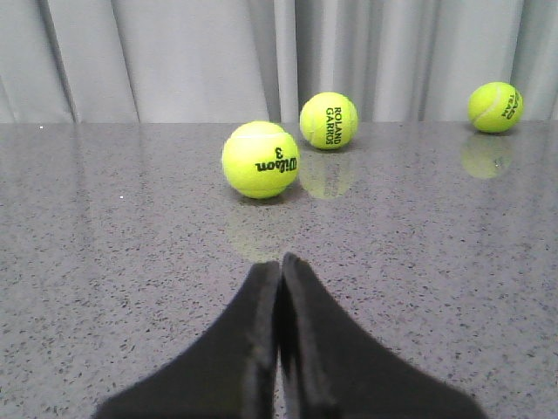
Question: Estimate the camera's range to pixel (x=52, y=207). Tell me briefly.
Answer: 37.6 cm from the camera.

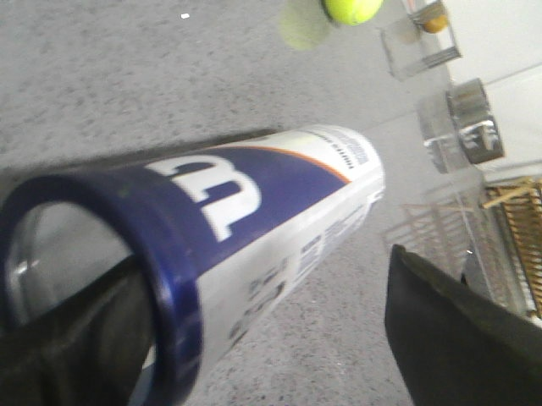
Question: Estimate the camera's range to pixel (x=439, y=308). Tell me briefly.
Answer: 8.4 cm from the camera.

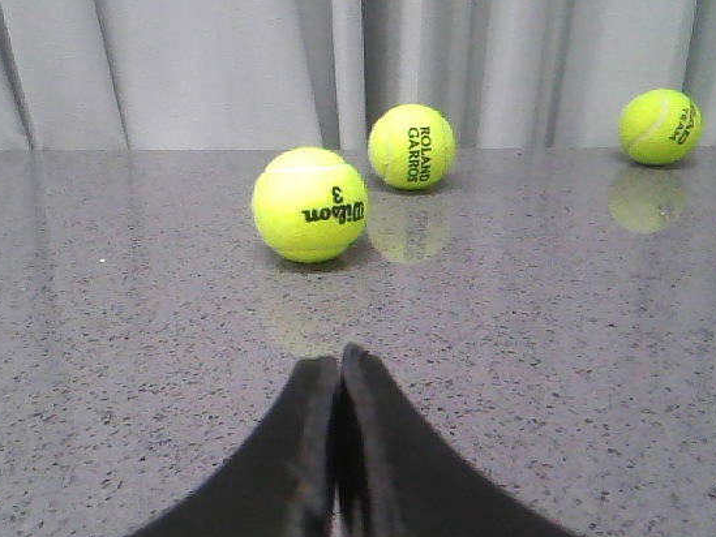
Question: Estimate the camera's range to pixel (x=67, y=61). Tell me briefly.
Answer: 59.5 cm from the camera.

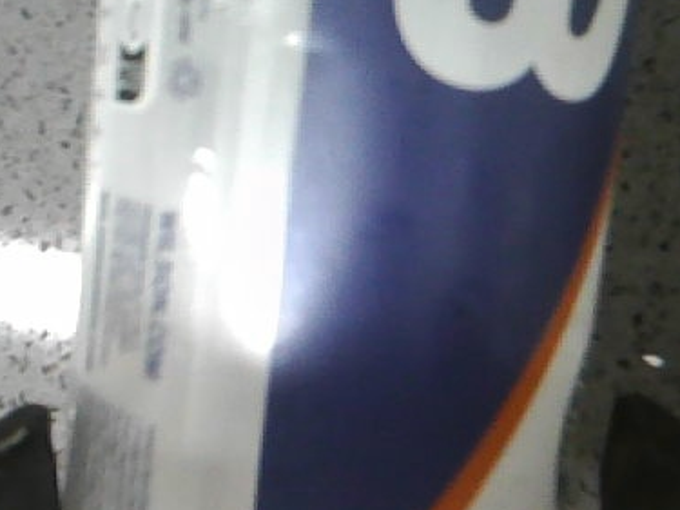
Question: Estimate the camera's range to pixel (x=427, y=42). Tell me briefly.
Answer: 9.2 cm from the camera.

